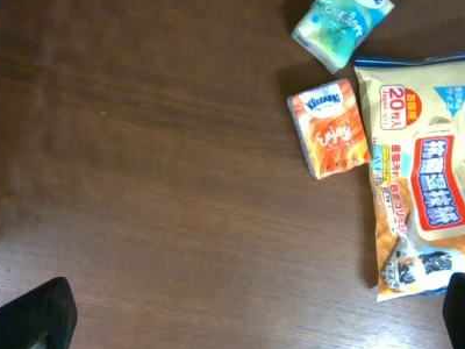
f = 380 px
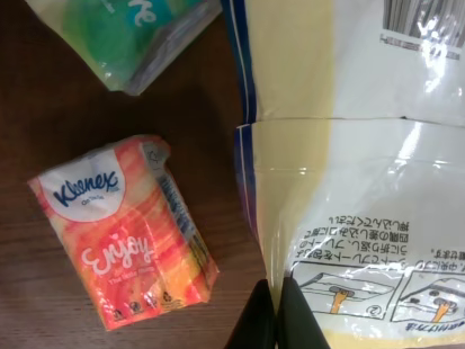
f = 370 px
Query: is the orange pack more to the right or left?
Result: Left
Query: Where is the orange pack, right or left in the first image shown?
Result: Right
